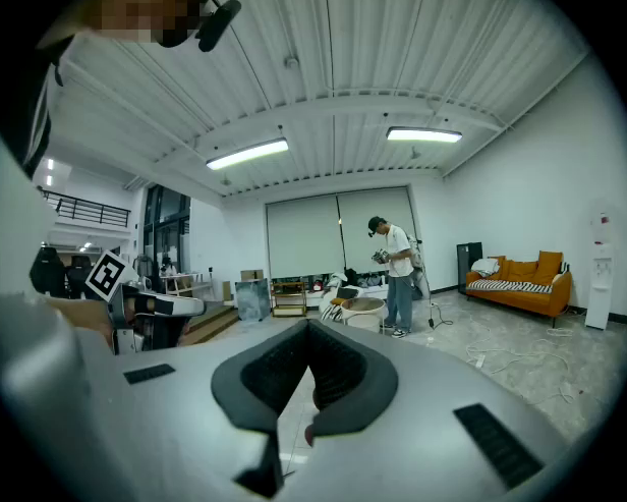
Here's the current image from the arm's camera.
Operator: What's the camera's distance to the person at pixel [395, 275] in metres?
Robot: 1.8 metres
